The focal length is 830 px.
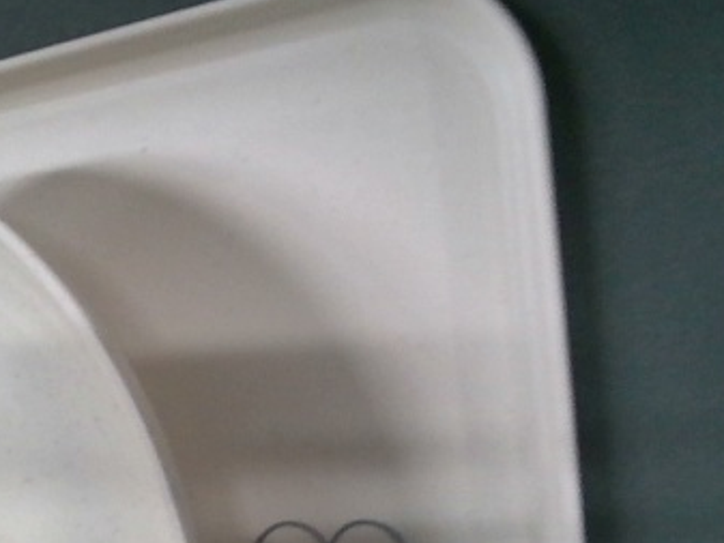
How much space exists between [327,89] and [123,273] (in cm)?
6.8

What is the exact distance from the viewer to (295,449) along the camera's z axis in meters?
0.196

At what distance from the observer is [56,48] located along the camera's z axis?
0.206 metres

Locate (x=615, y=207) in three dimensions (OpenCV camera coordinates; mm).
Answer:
(51, -13, 181)

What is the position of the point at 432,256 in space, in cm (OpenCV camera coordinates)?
(1.5, -0.3, 18.5)

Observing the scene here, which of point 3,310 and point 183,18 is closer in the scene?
point 3,310

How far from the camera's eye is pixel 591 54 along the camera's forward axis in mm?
181

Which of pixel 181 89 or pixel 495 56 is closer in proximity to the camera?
pixel 495 56

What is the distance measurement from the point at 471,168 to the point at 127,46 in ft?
0.291

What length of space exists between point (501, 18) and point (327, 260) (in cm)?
6.1

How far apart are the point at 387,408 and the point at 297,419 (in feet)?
0.072

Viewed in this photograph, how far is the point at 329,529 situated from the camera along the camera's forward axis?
0.639ft

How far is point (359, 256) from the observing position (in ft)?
0.622

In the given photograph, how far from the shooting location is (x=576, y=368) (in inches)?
7.22

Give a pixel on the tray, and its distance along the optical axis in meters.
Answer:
(404, 235), 0.187 meters

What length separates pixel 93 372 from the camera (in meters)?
0.164

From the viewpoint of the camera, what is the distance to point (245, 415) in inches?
7.82
